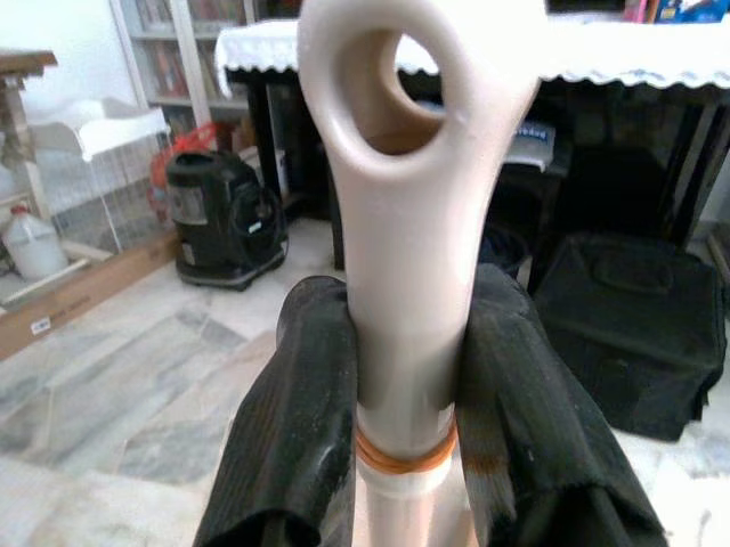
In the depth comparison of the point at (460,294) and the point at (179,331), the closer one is the point at (460,294).
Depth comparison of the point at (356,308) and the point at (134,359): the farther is the point at (134,359).
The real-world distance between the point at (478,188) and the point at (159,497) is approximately 99.3cm.
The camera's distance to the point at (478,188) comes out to 6.3cm.
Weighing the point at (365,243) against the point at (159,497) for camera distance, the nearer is the point at (365,243).
